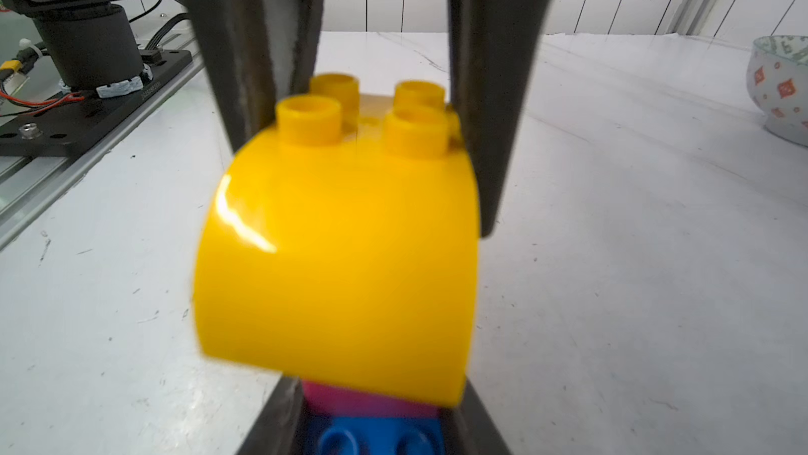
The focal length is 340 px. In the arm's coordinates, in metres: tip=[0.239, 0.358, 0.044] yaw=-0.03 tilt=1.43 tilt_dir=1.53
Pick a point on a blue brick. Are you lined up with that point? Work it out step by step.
Blue brick: at (371, 451)
Going straight down, the gripper lands at: (372, 376)
Gap right in the picture: about -0.001 m
Gap up in the picture: about -0.022 m
Picture right, in the arm's axes = (cos(yaw), sin(yaw)) = (cos(-0.03), sin(-0.03)) = (1.000, -0.030)
Picture up, in the arm's axes = (-sin(yaw), cos(yaw)) = (0.030, 1.000)
Move = gap right * picture right + gap up * picture up = -0.001 * (1.000, -0.030) + (-0.022) * (0.030, 1.000) = (-0.002, -0.022) m
Target = tip + move = (0.239, 0.358) + (-0.002, -0.022) = (0.237, 0.336) m
Distance to move = sqrt((-0.002)^2 + (-0.022)^2) = 0.022 m
Lined up (within 0.02 m)? 0.022 >= 0.02, so no
